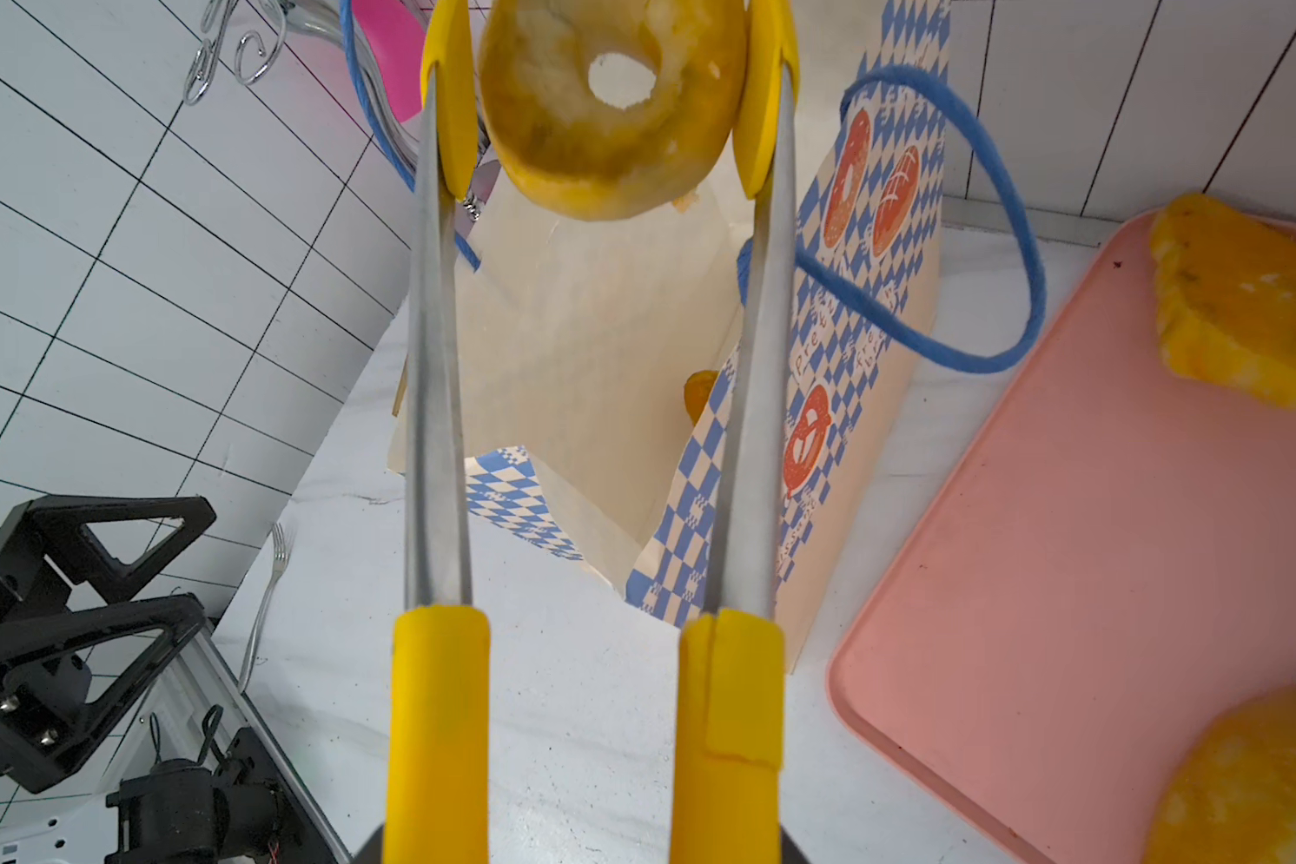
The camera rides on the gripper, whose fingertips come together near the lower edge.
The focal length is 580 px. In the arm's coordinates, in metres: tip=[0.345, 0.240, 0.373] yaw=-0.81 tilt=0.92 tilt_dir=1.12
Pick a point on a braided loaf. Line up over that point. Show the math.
Braided loaf: pixel (1267, 313)
Spot straight below the gripper: (583, 851)
Error right in the image ≈ 0.263 m
Error up in the image ≈ 0.220 m
Image right, in the arm's axes = (cos(yaw), sin(yaw)) = (cos(-0.81), sin(-0.81)) = (0.689, -0.724)
Image up, in the arm's axes = (-sin(yaw), cos(yaw)) = (0.724, 0.689)
Move = error right × image right + error up × image up = 0.263 × (0.689, -0.724) + 0.220 × (0.724, 0.689) = (0.340, -0.039) m
New position = tip + move = (0.345, 0.240) + (0.340, -0.039) = (0.685, 0.201) m
Length of the move = √(0.340² + (-0.039)²) = 0.342 m
Lined up before moving (within 0.02 m)? 0.342 ≥ 0.02, so no
